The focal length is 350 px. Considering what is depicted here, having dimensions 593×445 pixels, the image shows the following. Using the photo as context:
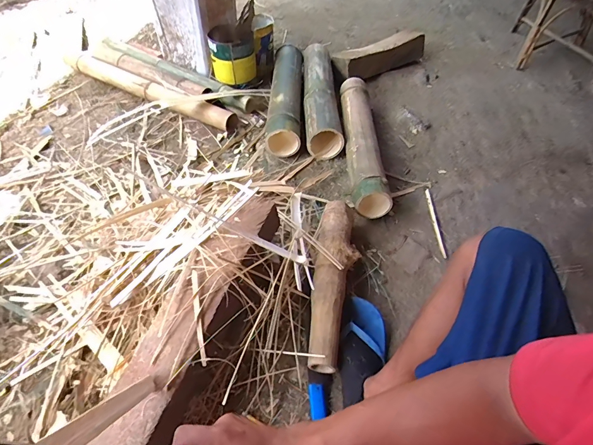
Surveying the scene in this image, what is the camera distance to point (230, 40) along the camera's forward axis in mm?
1364

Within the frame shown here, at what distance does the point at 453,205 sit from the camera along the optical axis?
42.63 inches

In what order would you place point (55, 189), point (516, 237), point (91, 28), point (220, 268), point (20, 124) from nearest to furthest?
1. point (516, 237)
2. point (220, 268)
3. point (55, 189)
4. point (20, 124)
5. point (91, 28)

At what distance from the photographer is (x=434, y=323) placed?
562 mm

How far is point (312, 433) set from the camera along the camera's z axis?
0.38 metres

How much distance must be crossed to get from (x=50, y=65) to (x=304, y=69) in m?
1.19

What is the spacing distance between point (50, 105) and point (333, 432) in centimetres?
160.3

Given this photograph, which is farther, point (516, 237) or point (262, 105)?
point (262, 105)

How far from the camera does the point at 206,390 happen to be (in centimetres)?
72.8

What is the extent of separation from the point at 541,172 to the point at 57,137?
176.2cm

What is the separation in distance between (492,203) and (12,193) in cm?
147.9

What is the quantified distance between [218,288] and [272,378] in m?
0.22

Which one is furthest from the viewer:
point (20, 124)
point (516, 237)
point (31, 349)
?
point (20, 124)

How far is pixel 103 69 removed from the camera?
149.1cm

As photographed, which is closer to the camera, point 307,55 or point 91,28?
point 307,55

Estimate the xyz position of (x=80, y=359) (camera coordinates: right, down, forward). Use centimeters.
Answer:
(-45.2, 28.7, 74.1)

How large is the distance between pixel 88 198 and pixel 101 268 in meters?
0.29

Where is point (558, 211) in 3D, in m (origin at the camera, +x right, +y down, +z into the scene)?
(0.832, -0.035, 1.123)

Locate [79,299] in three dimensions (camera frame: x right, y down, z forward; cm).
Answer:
(-48.8, 17.4, 79.6)

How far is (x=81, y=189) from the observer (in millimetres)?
1066

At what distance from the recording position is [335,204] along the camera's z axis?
38.18 inches

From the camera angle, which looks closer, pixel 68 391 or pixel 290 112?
pixel 68 391

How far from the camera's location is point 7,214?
1009mm
